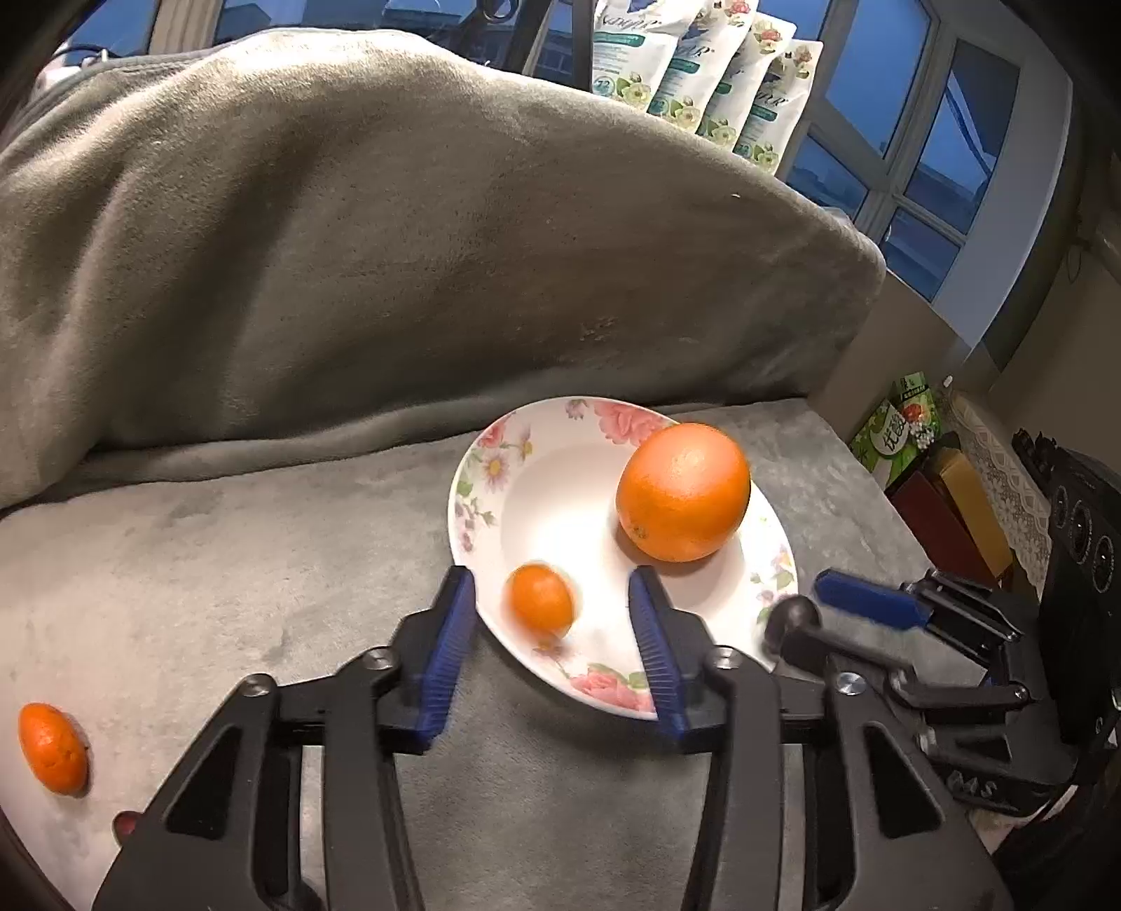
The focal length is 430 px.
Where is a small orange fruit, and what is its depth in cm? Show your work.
Position in the image: (541, 601)
Edges: (540, 563), (540, 633)
Size in the image = 633 - 563 = 70 px
Actual size ≈ 2.4 cm
Depth = focal length * actual size / size in the image = 430 * 2.4 / 70 = 14.7 cm
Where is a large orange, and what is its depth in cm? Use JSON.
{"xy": [684, 491], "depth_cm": 17.8}
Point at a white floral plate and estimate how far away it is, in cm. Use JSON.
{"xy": [547, 484], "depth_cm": 21.9}
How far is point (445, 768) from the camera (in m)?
0.125
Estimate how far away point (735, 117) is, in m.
0.306
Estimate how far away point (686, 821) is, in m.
0.124
